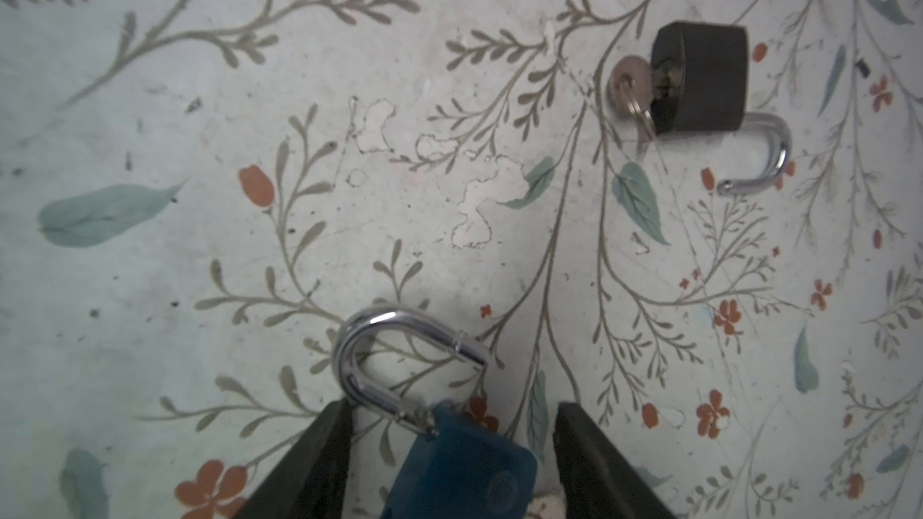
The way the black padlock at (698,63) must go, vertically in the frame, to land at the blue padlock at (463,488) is down.
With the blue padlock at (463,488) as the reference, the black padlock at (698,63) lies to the right in the picture.
